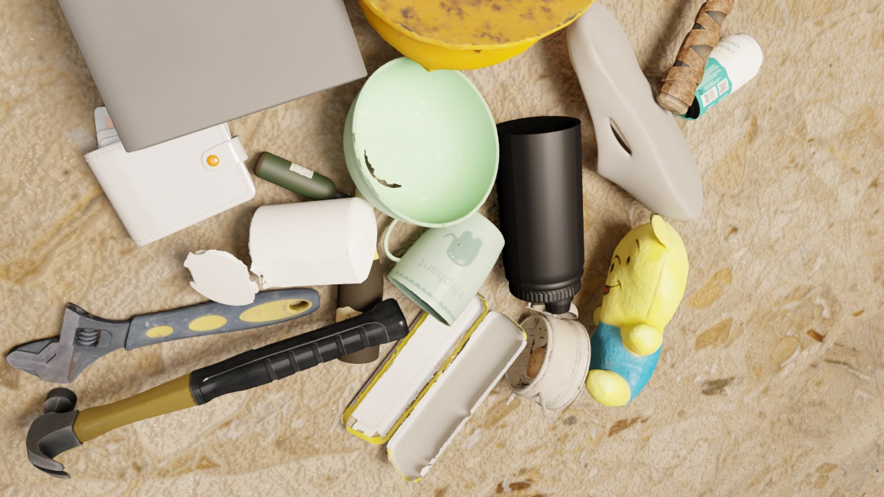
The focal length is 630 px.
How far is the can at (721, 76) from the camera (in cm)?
69.1
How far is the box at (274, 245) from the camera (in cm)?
56.7
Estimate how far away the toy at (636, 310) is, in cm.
70.5
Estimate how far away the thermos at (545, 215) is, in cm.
65.6
